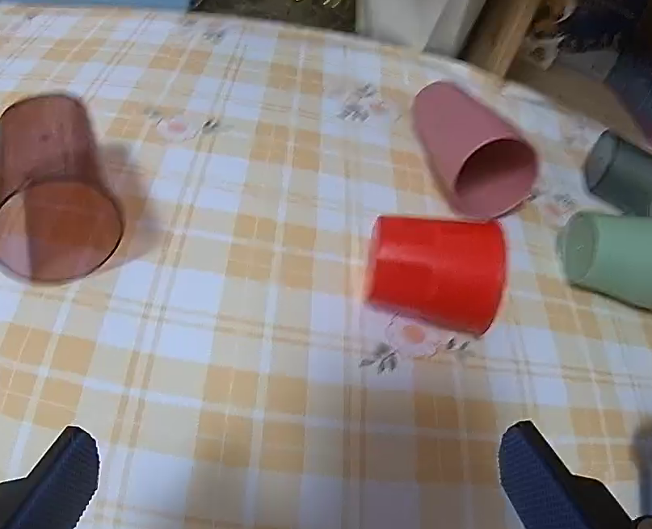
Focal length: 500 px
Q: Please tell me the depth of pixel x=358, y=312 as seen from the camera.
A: 27.7 centimeters.
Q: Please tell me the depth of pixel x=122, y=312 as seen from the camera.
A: 23.9 centimeters.
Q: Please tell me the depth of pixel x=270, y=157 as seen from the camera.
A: 34.5 centimeters.
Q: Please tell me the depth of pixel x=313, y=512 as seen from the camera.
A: 20.0 centimeters.
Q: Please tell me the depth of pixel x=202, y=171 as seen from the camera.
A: 31.9 centimeters.
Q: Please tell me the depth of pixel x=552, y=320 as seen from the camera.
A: 31.4 centimeters.
